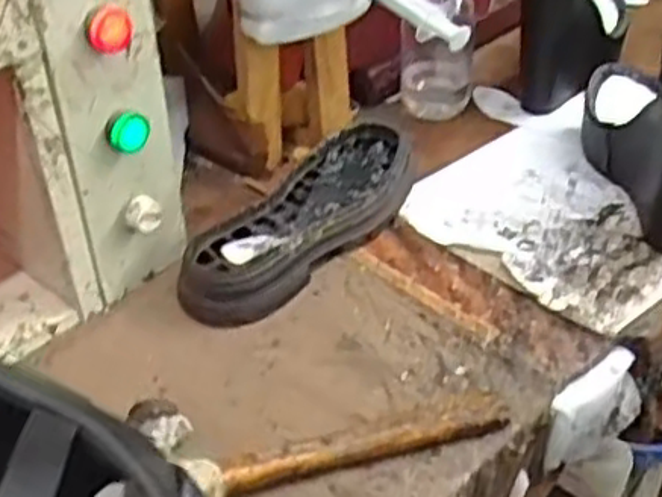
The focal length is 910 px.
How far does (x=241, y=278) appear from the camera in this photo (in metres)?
0.67

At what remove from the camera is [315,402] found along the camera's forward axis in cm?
60.8

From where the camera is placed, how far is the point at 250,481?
549 mm

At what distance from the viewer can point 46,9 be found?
0.56m

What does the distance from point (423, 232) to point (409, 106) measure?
19.2 cm

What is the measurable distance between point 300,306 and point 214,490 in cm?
19.1

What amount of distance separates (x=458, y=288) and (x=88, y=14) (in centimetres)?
33.1

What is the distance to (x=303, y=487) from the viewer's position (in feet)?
1.84

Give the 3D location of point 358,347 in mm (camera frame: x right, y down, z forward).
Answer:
(20, 71, 657)

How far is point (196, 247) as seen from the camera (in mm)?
703

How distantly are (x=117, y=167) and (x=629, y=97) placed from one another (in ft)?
1.47

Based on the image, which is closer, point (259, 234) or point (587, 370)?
point (587, 370)

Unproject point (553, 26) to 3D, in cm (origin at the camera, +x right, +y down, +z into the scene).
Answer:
(21.0, -20.9, 85.9)

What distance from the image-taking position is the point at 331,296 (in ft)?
2.31

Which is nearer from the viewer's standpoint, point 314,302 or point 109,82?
point 109,82

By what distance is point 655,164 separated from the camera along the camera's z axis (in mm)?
780

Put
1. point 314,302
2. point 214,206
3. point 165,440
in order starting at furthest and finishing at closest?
point 214,206 > point 314,302 > point 165,440

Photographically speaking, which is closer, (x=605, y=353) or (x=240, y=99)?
(x=605, y=353)

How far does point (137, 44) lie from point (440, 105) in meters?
0.36

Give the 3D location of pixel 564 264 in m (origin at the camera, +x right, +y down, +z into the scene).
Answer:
(0.183, 0.012, 0.713)

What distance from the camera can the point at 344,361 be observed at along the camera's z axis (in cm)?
64.4

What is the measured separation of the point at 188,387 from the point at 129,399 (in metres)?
0.04

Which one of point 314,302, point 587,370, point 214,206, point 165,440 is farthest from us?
point 214,206
